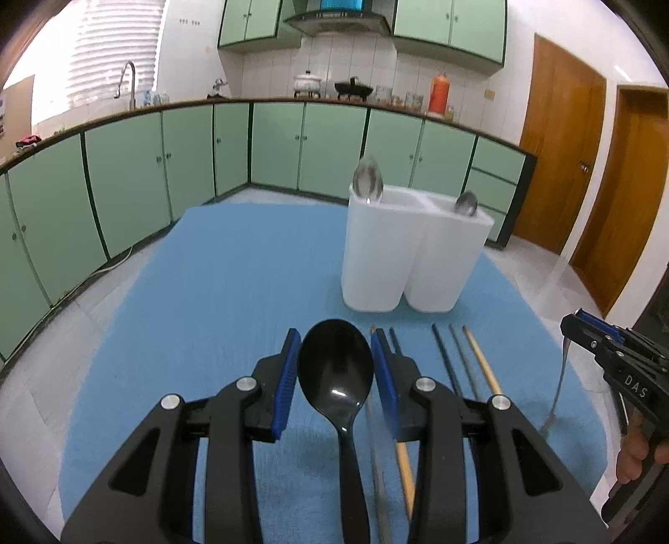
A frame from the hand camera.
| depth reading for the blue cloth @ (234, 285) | 29 centimeters. |
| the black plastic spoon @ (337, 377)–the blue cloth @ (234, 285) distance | 22 centimeters. |
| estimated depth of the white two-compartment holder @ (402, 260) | 24 centimeters. |
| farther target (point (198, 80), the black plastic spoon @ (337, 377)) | Point (198, 80). |
